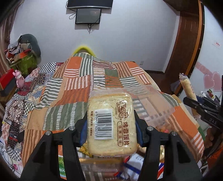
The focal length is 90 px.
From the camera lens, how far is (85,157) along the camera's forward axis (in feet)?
0.571

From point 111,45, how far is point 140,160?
64.35 inches

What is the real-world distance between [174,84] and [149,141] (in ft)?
6.418

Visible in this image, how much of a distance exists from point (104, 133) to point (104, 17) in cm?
159.9

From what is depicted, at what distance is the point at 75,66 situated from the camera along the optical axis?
0.624 metres

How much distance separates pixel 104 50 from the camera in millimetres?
1476

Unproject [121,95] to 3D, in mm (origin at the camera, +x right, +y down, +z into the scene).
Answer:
(12, 7, 106)

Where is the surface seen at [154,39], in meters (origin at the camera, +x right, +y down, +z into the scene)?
(0.968, -1.129, 1.511)

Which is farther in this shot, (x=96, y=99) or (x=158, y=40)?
(x=158, y=40)

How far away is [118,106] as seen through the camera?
99mm

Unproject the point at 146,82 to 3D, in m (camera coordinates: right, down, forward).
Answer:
(0.261, -0.054, 0.599)

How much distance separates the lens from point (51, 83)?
18.25 inches

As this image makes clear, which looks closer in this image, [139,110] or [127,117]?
[127,117]

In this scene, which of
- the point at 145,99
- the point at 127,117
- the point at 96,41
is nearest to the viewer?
the point at 127,117

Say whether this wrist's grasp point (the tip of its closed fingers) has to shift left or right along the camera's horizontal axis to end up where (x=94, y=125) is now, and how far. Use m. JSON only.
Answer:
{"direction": "left", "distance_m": 0.019}

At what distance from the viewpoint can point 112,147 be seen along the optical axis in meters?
0.076

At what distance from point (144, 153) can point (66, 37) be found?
64.98 inches

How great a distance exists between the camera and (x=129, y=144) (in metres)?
0.076

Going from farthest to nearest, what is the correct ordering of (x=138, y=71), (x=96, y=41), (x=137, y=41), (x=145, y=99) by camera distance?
(x=137, y=41) > (x=96, y=41) > (x=138, y=71) > (x=145, y=99)

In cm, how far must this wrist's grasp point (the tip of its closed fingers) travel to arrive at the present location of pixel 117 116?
3.9

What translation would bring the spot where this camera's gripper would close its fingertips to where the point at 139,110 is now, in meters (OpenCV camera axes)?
(0.109, 0.044, 0.191)

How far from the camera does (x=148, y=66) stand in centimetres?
197.4

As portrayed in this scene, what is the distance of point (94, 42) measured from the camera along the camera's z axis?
1.324 meters

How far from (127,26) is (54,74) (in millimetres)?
1454

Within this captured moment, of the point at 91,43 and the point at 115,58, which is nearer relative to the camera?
the point at 91,43

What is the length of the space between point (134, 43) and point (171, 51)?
116.8 centimetres

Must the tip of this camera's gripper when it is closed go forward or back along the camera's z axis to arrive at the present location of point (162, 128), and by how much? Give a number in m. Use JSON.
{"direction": "forward", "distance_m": 0.115}
